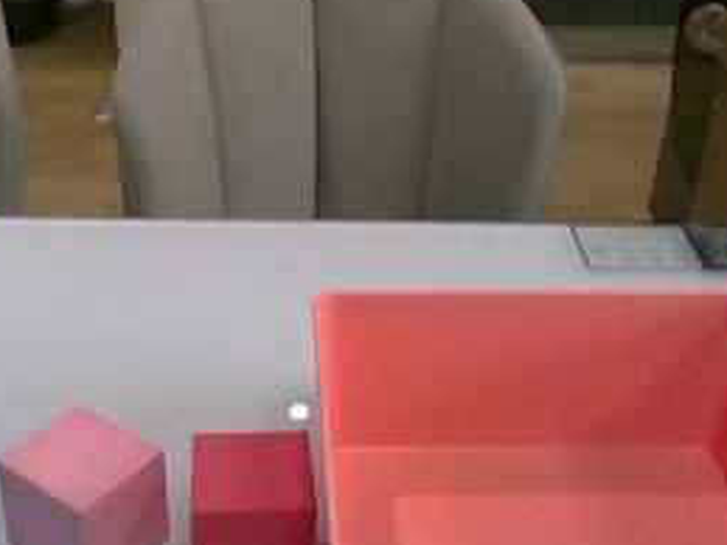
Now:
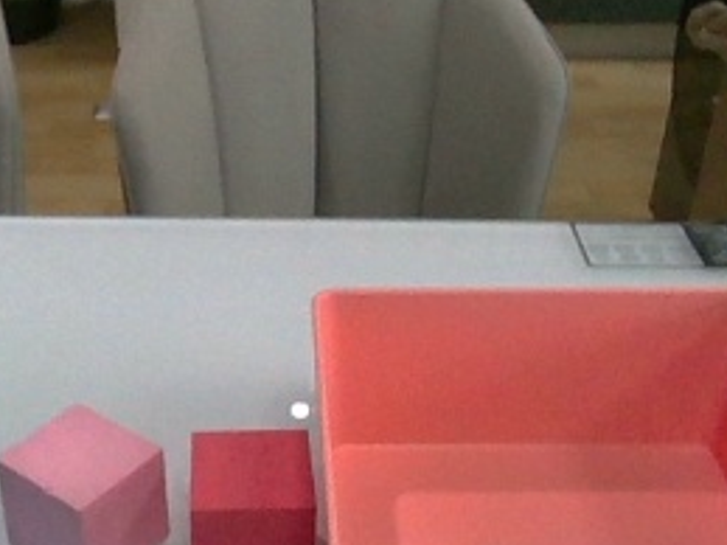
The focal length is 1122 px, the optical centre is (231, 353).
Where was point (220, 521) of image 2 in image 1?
[220, 523]
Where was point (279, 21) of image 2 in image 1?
[279, 23]
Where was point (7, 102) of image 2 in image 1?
[7, 104]
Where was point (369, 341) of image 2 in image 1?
[369, 343]
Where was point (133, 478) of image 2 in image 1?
[133, 480]
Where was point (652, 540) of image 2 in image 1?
[652, 542]
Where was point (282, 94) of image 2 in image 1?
[282, 96]
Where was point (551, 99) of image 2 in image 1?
[550, 102]
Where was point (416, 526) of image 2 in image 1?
[417, 528]
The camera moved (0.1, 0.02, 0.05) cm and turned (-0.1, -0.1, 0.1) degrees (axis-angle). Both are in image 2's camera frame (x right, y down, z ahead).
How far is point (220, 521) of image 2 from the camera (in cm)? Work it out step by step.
Same point in image 1: (220, 523)
Lens distortion: small
With the camera's turn undone = (220, 523) rotated by (0.1, 0.1, -0.1) degrees = (222, 521)
Shift in x = 222 - 220 = 2 px, too small to triangulate
Depth by eye ~ 53.4 cm
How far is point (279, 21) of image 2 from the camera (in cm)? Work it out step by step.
Same point in image 1: (279, 23)
Lens distortion: small
With the camera's turn undone = (279, 23) rotated by (0.1, 0.1, -0.1) degrees = (280, 21)
Shift in x = 280 - 279 = 1 px, too small to triangulate
Depth by eye ~ 106.1 cm
